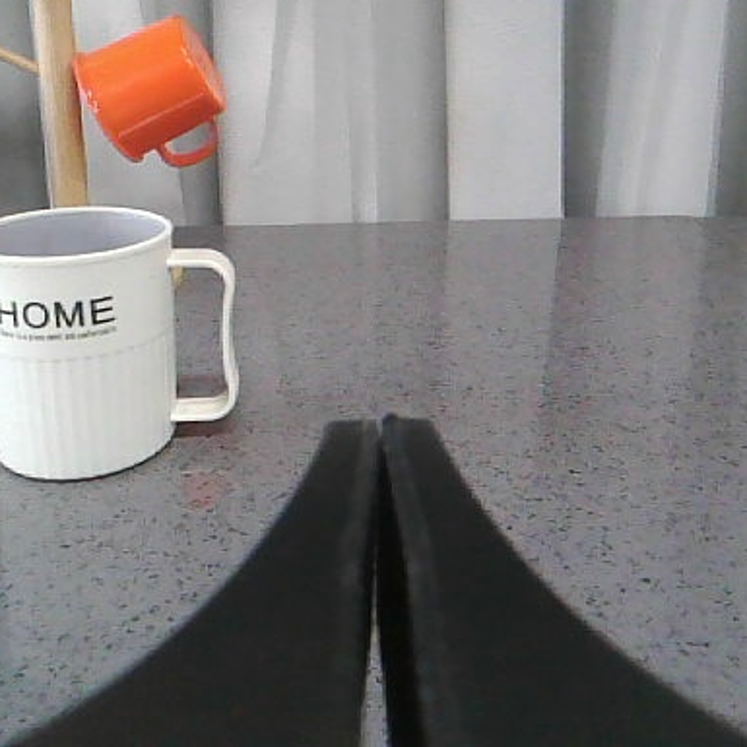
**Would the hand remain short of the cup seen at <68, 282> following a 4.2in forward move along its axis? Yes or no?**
Yes.

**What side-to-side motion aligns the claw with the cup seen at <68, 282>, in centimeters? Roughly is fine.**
Roughly 12cm to the left for the cup seen at <68, 282>.

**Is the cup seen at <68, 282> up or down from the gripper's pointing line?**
In the gripper's frame, pointing straight at the cup seen at <68, 282> requires the gripper to move down.

